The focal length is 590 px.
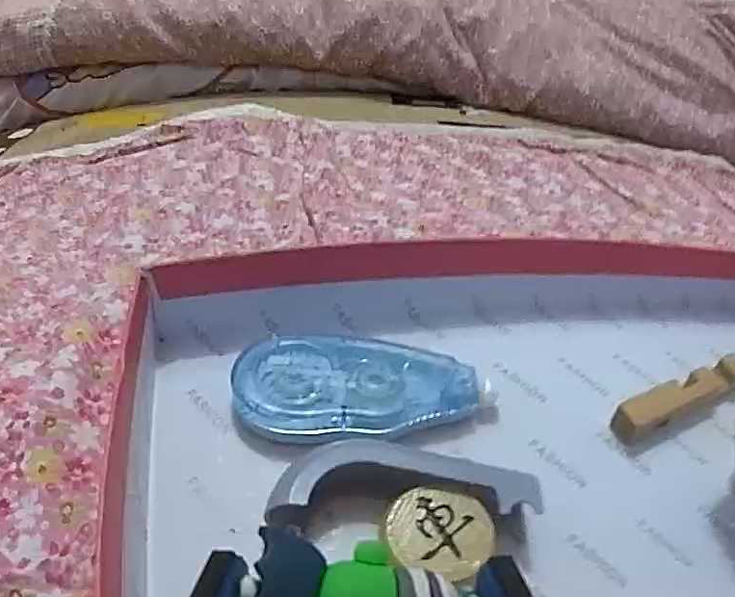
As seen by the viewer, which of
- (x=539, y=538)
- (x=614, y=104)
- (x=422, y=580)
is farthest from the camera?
(x=614, y=104)

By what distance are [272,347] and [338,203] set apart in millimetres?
152

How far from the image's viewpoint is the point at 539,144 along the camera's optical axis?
0.478m

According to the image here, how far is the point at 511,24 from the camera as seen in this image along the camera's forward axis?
0.614 m

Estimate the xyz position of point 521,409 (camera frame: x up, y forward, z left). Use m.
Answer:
(-0.037, 0.193, -0.052)

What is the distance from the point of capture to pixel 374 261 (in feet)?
0.691

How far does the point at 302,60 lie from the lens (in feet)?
1.982

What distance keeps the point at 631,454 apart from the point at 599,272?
82mm

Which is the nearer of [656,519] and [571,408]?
[656,519]

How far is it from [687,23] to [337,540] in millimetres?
745

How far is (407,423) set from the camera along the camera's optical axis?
0.582ft

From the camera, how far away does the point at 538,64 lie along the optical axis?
1.971 feet

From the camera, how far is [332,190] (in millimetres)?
337

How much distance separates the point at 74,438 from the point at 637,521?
18.2cm

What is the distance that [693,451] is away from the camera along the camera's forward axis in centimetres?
18.5

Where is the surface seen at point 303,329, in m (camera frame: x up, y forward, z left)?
(-0.011, 0.216, 0.023)

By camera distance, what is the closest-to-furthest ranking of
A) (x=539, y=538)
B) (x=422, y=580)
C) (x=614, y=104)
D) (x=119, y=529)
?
(x=422, y=580), (x=119, y=529), (x=539, y=538), (x=614, y=104)

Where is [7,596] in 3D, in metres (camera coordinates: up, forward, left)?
(-0.078, 0.126, 0.102)

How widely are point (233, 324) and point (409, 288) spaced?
0.066 metres

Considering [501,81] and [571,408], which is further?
[501,81]

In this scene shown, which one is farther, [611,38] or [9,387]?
[611,38]

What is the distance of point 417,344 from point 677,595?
0.410 feet

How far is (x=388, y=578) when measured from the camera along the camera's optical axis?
10.3cm
